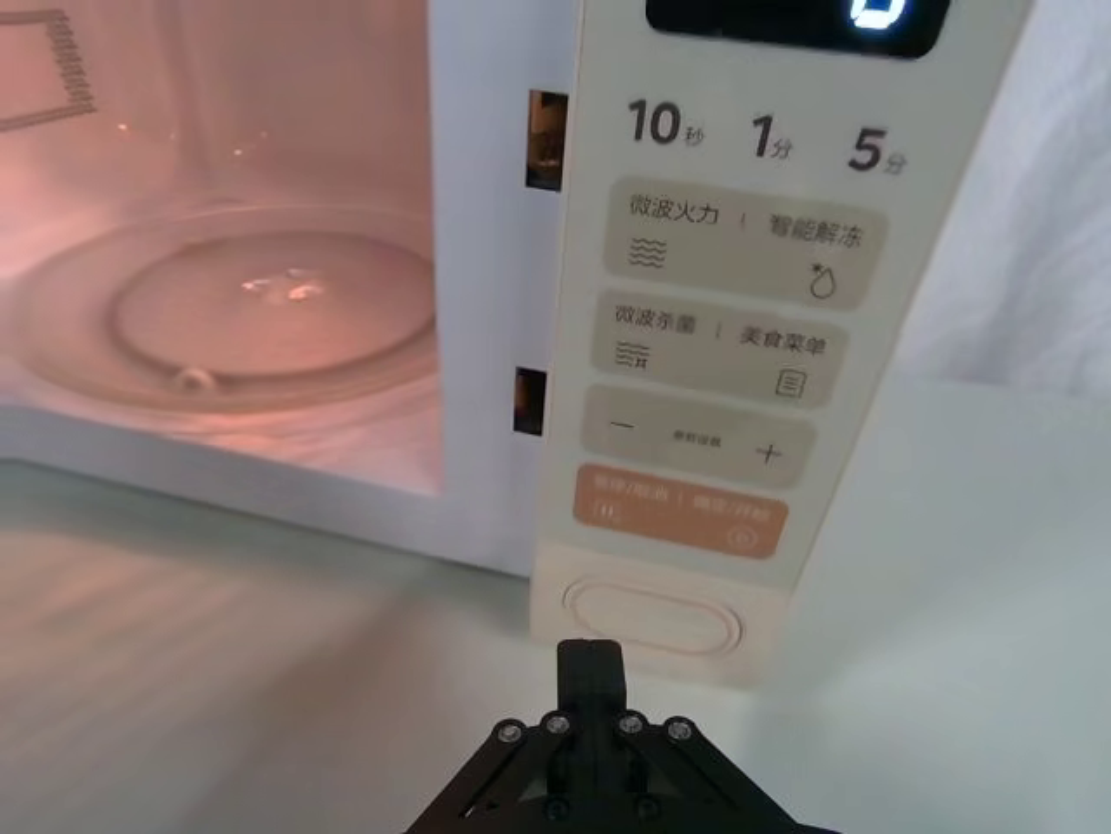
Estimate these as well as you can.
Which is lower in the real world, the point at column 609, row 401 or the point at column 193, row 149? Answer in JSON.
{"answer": "point at column 193, row 149"}
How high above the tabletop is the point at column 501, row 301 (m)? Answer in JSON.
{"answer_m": 0.140}
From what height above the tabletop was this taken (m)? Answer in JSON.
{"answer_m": 0.221}
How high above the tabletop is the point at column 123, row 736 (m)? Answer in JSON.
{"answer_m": 0.000}
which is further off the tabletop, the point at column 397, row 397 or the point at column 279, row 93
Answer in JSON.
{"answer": "point at column 279, row 93"}
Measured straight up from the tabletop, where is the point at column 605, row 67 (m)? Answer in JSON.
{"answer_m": 0.198}
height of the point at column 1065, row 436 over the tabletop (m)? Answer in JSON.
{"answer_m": 0.000}
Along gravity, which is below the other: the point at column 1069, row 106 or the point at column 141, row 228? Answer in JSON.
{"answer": "point at column 141, row 228"}
